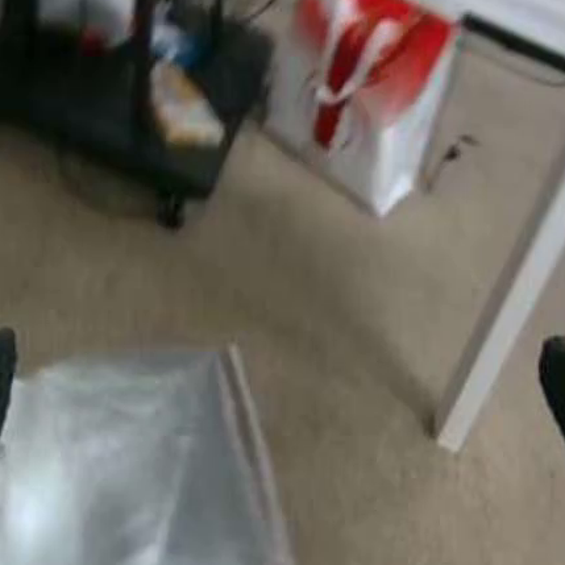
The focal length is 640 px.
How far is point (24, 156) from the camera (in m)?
0.939
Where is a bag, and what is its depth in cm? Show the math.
Location: (361, 67)
Edges: (284, 38), (441, 96)
Size in pixels = sqrt((441 - 284)^2 + (96 - 38)^2) = 167 px
Real size: about 29.0 cm
Depth = focal length * real size / size in pixels = 640 * 29.0 / 167 = 111.1 cm
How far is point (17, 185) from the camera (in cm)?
88.7
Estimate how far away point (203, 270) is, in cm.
88.4
